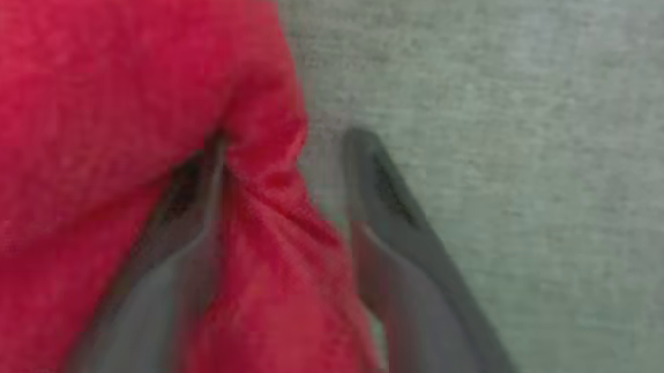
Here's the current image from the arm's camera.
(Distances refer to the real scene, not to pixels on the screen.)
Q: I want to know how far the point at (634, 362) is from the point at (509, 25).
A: 2.4 in
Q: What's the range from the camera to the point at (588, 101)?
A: 3.5 in
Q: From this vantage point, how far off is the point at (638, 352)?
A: 4.1 in
